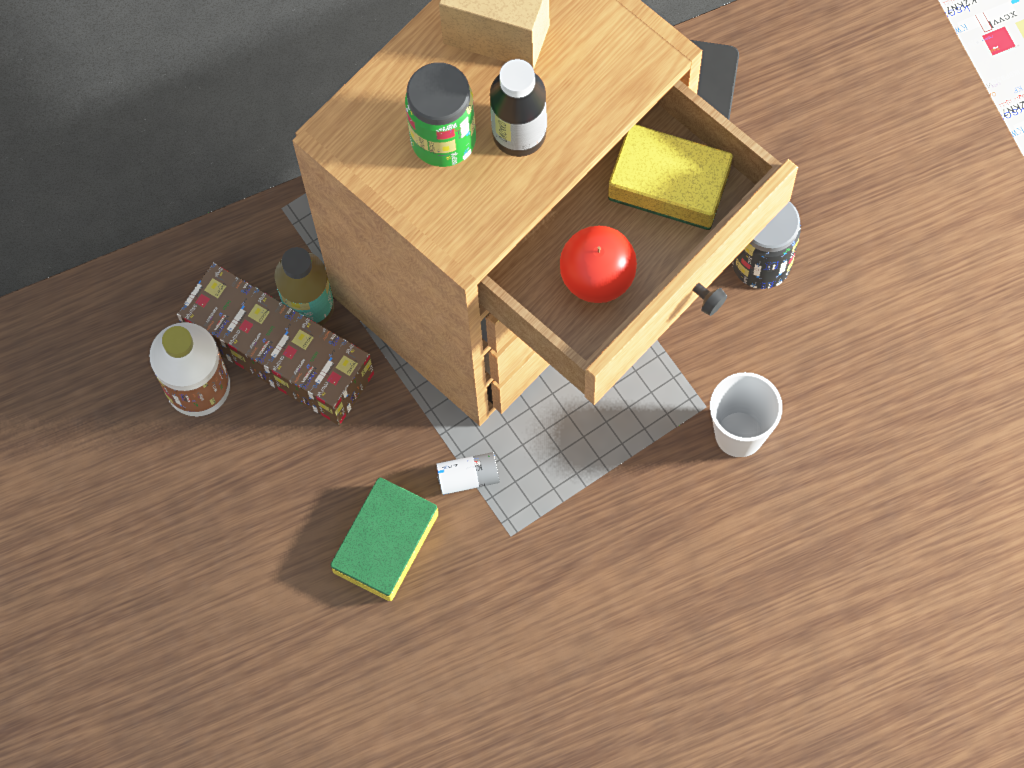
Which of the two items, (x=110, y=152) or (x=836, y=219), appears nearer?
(x=836, y=219)

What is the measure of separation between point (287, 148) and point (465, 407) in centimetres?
94.1

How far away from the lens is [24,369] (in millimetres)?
2553

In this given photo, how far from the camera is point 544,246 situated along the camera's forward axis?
2247 mm

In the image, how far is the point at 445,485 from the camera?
8.119 feet

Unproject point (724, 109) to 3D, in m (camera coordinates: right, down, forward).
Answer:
(0.233, -0.302, 2.623)

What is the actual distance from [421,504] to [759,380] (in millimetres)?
370

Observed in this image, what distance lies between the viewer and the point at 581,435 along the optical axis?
2518mm

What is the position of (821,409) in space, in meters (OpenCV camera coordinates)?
(0.327, 0.027, 2.523)

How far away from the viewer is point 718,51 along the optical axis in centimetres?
264.5

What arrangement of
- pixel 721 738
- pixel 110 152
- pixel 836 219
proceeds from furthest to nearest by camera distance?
pixel 110 152 → pixel 836 219 → pixel 721 738

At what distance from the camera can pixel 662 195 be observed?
2.218m

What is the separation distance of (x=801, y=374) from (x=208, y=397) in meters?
0.626

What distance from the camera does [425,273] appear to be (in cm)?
219.1

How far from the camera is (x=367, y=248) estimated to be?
228.5 cm

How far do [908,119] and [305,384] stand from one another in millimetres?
728

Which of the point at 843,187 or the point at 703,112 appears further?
the point at 843,187

